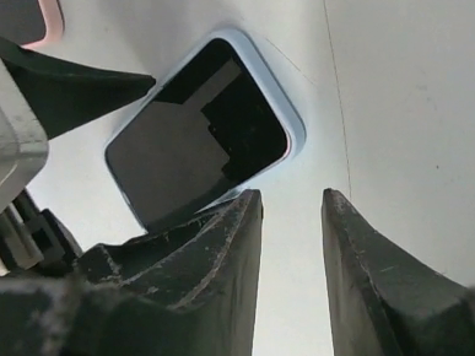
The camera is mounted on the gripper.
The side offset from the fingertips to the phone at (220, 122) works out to 3.7 cm left.
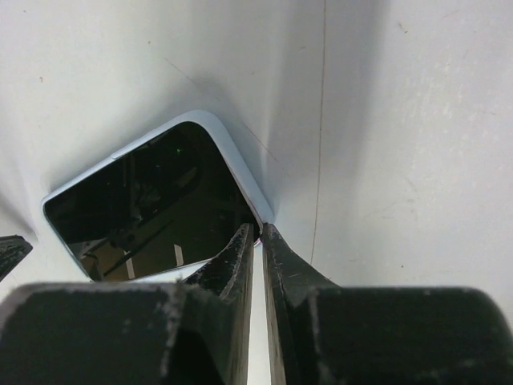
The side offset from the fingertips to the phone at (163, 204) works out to 5.1 cm left.
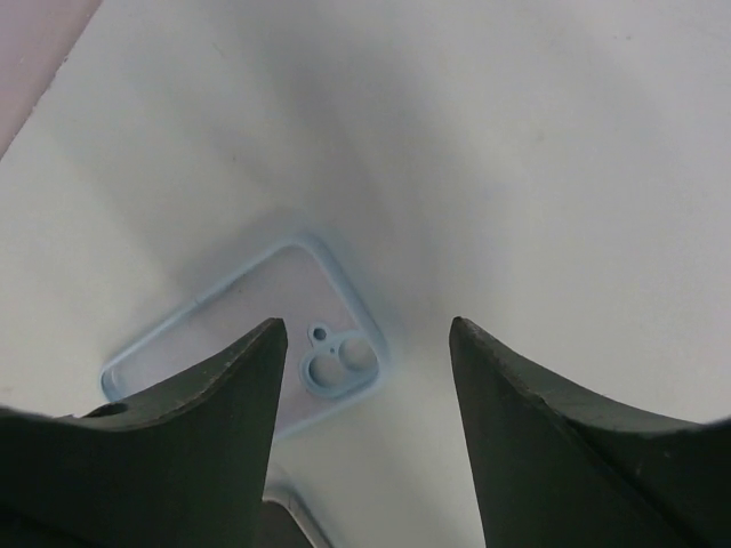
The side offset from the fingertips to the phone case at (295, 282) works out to 3.3 cm left.
